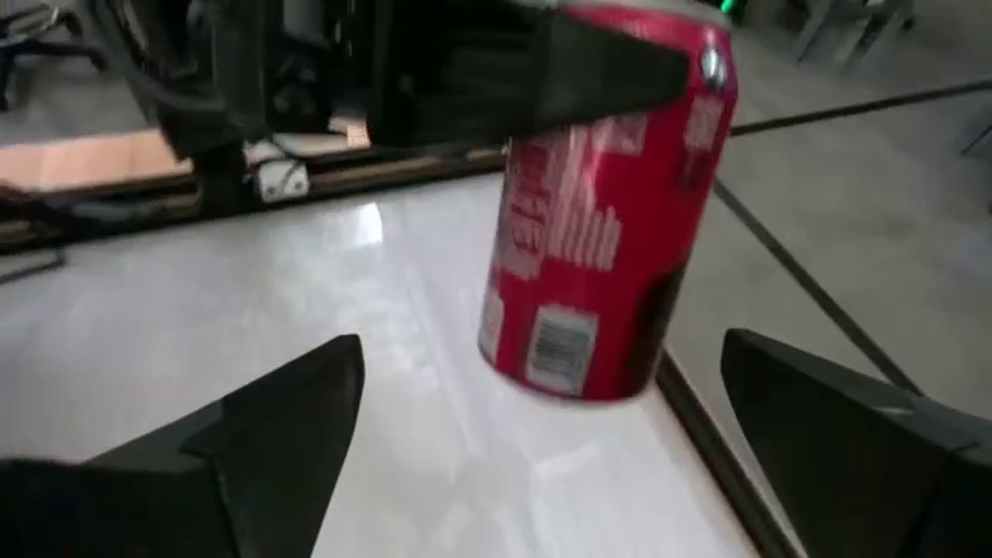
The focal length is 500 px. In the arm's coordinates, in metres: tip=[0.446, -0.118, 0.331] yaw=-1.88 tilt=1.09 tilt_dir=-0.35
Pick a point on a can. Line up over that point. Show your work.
Can: at (603, 202)
Where the gripper would land: below the picture
Error right in the picture ≈ 0.017 m
Error up in the picture ≈ 0.048 m
Picture right, in the arm's axes = (cos(yaw), sin(yaw)) = (cos(-1.88), sin(-1.88)) = (-0.304, -0.953)
Picture up, in the arm's axes = (-sin(yaw), cos(yaw)) = (0.953, -0.304)
Move = error right × picture right + error up × picture up = 0.017 × (-0.304, -0.953) + 0.048 × (0.953, -0.304) = (0.041, -0.031) m
New position = tip + move = (0.446, -0.118) + (0.041, -0.031) = (0.487, -0.149) m
Length of the move = √(0.041² + (-0.031)²) = 0.051 m
Lined up before the move (within 0.02 m)? 0.051 ≥ 0.02, so no
